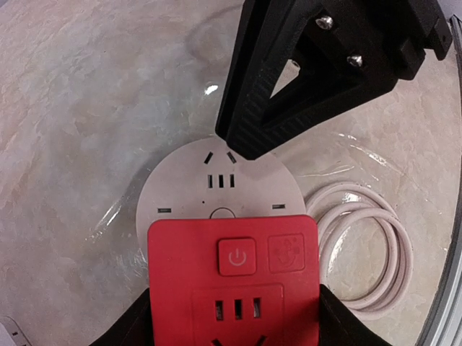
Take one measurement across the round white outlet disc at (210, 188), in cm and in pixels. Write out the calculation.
True size ≈ 9.3 cm
Edges: (136, 209), (286, 167)
Size in pixels = √((286 − 136)² + (209 − 167)²) = 156 px
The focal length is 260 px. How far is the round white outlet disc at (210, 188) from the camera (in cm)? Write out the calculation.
Distance from the camera = focal length × true size ÷ size in pixels = 260 × 9.3 ÷ 156 = 15.5 cm
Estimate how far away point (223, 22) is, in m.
0.23
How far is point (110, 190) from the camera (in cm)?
17.2
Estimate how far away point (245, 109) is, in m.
0.10
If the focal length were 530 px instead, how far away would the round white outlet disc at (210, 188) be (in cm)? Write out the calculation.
Distance from the camera = focal length × true size ÷ size in pixels = 530 × 9.3 ÷ 156 = 31.6 cm
